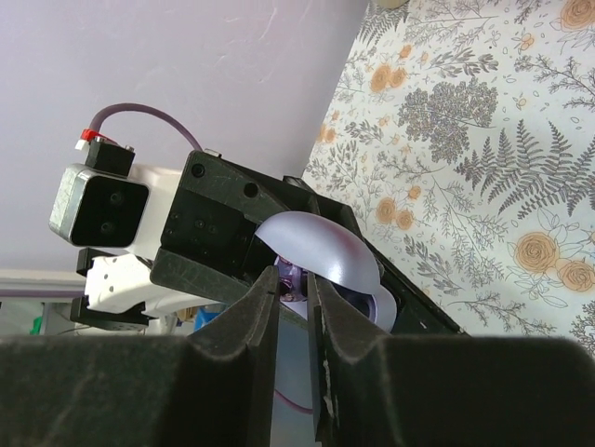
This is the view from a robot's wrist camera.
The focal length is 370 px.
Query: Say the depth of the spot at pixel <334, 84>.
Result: Approx. 74.3 centimetres.
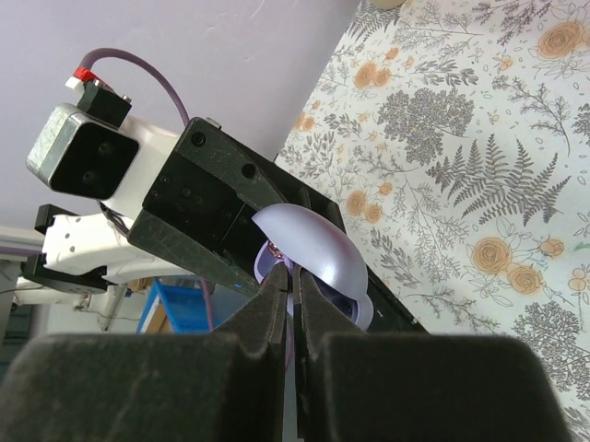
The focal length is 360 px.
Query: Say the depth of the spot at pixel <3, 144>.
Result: Approx. 58.9 centimetres.
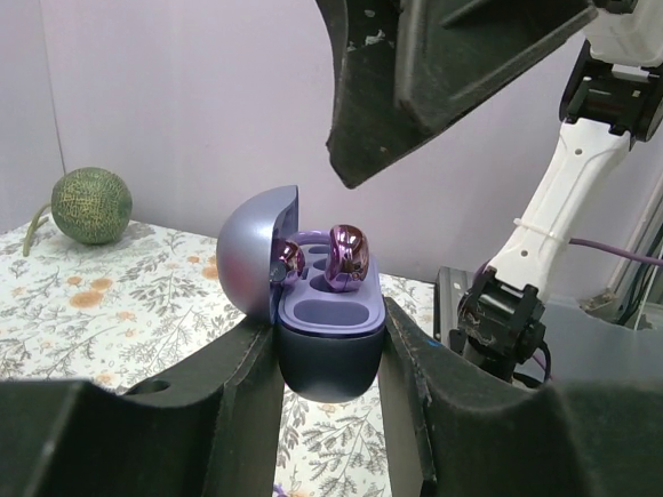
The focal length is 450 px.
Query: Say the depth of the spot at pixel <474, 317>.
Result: Approx. 47.9 centimetres.
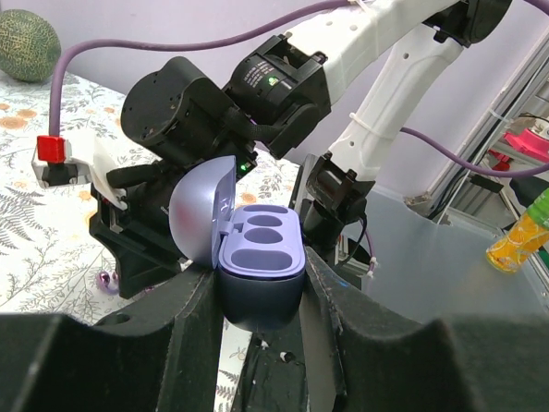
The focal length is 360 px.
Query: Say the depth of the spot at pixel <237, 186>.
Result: Approx. 64.8 centimetres.
